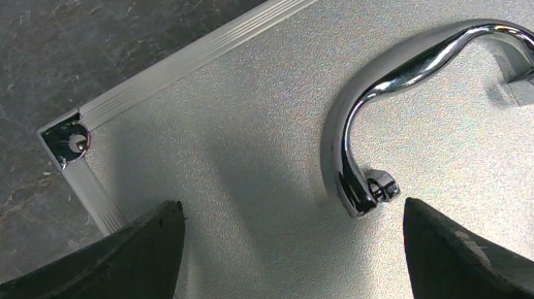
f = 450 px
**Estimate how far the chrome handle sits to the left or right of the gripper tips. Measure in centimetres. A rough figure will do. Use signs: + is right.**
+3

**Camera-to-chrome handle range in centimetres? A rough figure will do.**
16

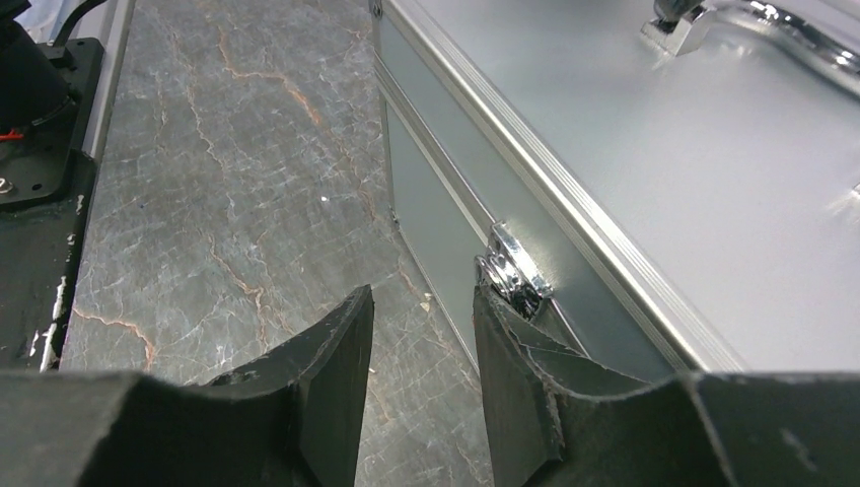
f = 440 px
**Estimate how far the chrome latch at pixel (x=506, y=269) sits to the left or right of the gripper tips. Measure in centimetres. A rough figure will do. Positive means right.**
+3

**Camera-to-chrome latch at pixel (x=506, y=269) range in centimetres? A rough figure will do.**
14

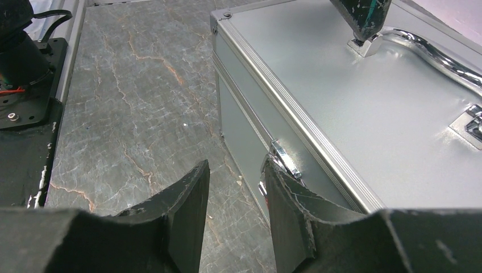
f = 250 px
**Estimate how far the chrome latch at pixel (x=466, y=125) sits to the left or right of the gripper tips. Measure in centimetres. A rough figure will do. Positive means right.**
+12

**Camera-to-chrome latch at pixel (x=466, y=125) range in centimetres? A rough figure will do.**
12

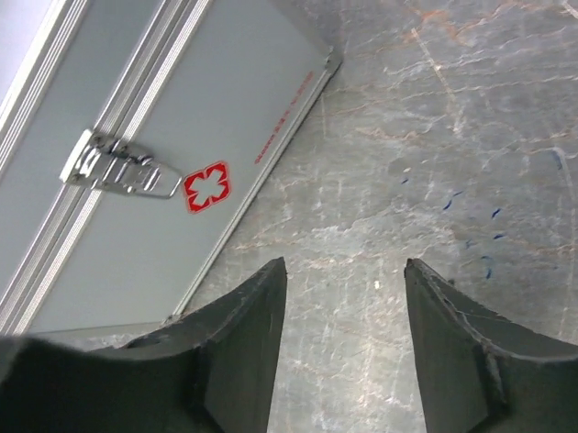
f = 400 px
**Estimate how far the red cross sticker sits to the left or right of the gripper tips. Measure in centimetres. A rough figure will do. Count right as positive.**
-9

**Camera-to-latch range in centimetres? A rough figure will do.**
20

